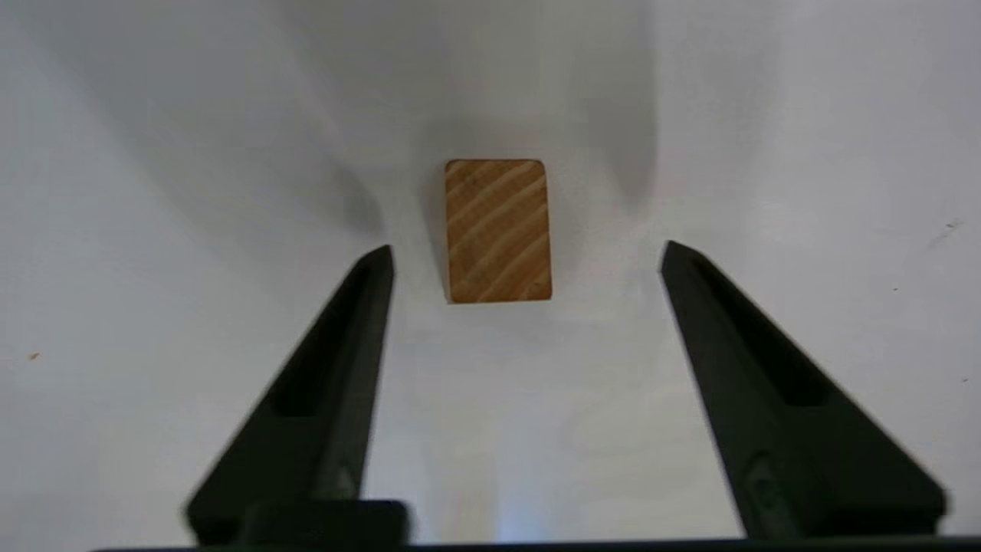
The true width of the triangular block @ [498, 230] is 2.6 centimetres.
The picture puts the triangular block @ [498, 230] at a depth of 12.2 centimetres.
